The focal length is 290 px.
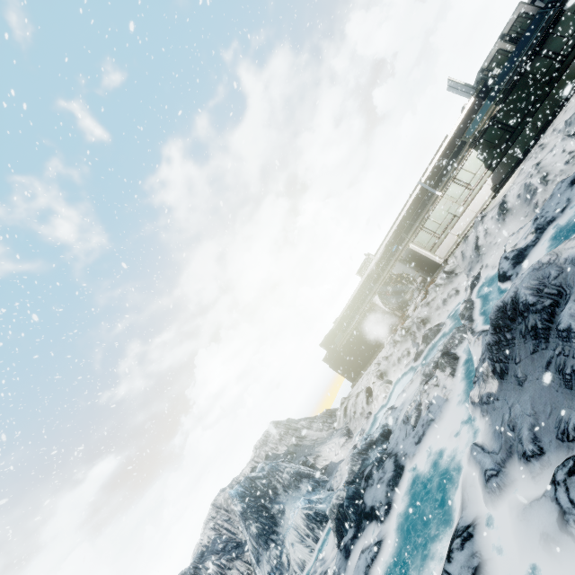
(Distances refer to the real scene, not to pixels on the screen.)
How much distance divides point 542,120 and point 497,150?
92.4 inches

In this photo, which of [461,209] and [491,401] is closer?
[491,401]

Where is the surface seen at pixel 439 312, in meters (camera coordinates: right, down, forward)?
(9.36, 1.52, 17.67)

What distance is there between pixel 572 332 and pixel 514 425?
258 cm

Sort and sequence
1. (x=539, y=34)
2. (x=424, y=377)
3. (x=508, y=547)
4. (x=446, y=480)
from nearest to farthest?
1. (x=508, y=547)
2. (x=446, y=480)
3. (x=424, y=377)
4. (x=539, y=34)

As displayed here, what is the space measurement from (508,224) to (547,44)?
1014 cm

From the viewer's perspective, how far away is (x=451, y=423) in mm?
9695

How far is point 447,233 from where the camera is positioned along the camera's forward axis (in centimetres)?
2039

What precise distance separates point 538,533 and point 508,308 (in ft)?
15.3

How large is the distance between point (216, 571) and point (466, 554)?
20.0 meters

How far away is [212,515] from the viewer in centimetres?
2322

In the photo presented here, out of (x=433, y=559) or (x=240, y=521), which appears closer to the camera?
(x=433, y=559)

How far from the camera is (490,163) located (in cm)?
1814

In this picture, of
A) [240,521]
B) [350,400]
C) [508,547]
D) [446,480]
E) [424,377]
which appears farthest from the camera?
[350,400]

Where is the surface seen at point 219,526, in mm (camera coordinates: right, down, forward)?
(-5227, 18383, 22156)

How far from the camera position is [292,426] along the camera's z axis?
87.5 feet

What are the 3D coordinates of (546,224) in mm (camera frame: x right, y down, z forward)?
(10298, -2516, 11422)

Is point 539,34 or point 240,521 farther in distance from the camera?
point 240,521

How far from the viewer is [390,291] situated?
33.3 m

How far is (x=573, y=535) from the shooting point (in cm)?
445

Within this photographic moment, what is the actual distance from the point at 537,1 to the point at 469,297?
90.1 feet

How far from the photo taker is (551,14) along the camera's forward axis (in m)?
14.9

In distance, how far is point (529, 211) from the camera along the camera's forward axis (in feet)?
44.7
